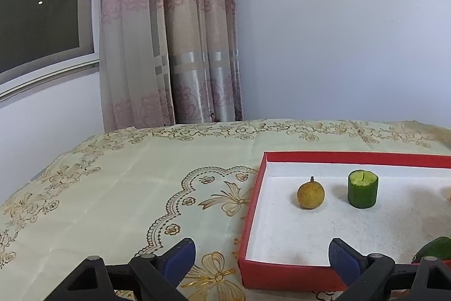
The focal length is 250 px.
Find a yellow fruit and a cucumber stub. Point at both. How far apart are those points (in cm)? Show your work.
Yellow fruit: pixel (311, 194), depth ~ 25.7 cm
Cucumber stub: pixel (361, 182), depth ~ 24.9 cm
Offset across the image ~ 5.5 cm
Depth offset = 25.7 - 24.9 = 0.8 cm
Distance = sqrt(offset across the image**2 + depth offset**2) = sqrt(5.5**2 + 0.8**2) = 5.6 cm
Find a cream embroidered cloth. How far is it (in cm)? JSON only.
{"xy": [128, 192], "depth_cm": 31.8}
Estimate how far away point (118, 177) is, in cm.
36.0
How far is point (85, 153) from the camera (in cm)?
46.0
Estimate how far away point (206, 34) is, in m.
0.875
